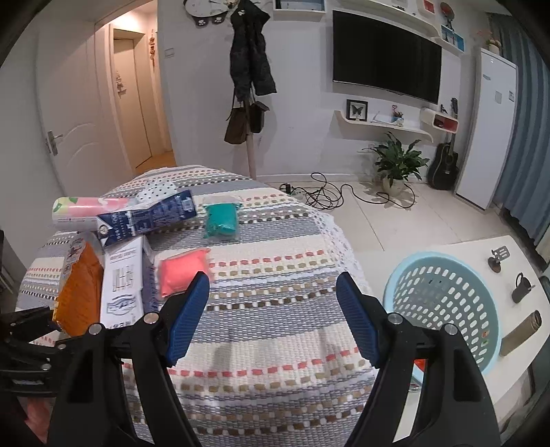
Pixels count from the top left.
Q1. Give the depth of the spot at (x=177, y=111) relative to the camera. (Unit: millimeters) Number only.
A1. 1417

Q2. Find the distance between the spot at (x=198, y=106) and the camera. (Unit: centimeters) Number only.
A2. 141

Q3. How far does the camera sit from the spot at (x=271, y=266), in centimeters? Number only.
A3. 23

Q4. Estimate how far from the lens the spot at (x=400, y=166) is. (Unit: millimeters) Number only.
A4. 1374

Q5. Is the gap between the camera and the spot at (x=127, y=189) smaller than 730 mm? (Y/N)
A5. Y

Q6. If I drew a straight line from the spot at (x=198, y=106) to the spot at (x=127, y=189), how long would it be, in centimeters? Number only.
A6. 137

